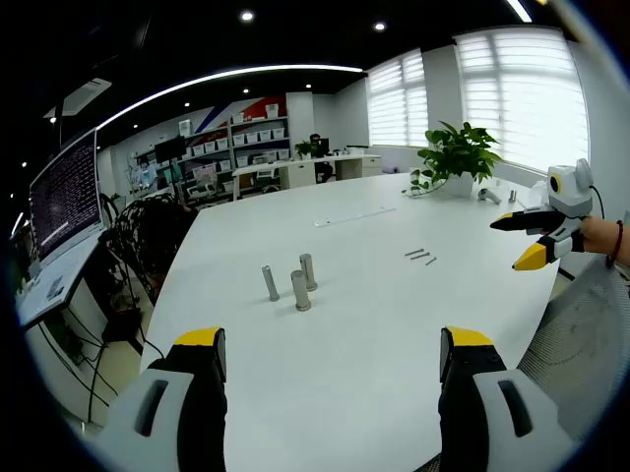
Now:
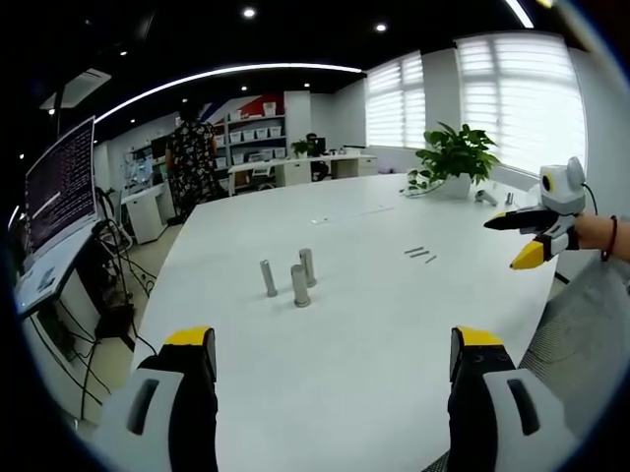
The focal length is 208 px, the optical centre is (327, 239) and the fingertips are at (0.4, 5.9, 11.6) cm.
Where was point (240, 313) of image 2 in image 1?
[245, 316]
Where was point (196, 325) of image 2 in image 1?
[206, 326]
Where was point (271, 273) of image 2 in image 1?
[272, 278]
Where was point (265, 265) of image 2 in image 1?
[266, 270]
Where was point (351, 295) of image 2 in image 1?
[352, 298]
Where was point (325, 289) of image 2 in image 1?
[326, 293]
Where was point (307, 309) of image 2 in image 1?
[308, 312]
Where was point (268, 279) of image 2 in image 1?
[270, 284]
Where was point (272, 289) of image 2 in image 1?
[274, 294]
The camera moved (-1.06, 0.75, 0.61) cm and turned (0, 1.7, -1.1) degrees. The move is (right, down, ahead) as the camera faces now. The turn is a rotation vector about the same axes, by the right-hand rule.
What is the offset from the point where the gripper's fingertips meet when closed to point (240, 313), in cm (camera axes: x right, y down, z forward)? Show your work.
In image 1: (245, 316)
Lens distortion: too large to triangulate
Depth by eye ≈ 28.9 cm
Right of the camera ≈ -13.6 cm
Down from the camera ≈ 11.6 cm
From the fingertips = (right, down, depth) − fingertips = (-13.6, 11.6, 28.9) − (0.4, 5.9, 11.6) = (-14.0, 5.7, 17.3) cm
Would closing now pinch that exact spot? no
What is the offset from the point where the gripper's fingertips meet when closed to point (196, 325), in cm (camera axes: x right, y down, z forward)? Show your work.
In image 1: (206, 326)
Lens distortion: too large to triangulate
Depth by eye ≈ 25.5 cm
Right of the camera ≈ -20.4 cm
Down from the camera ≈ 13.5 cm
From the fingertips = (right, down, depth) − fingertips = (-20.4, 13.5, 25.5) − (0.4, 5.9, 11.6) = (-20.8, 7.6, 13.9) cm
Would closing now pinch that exact spot? no
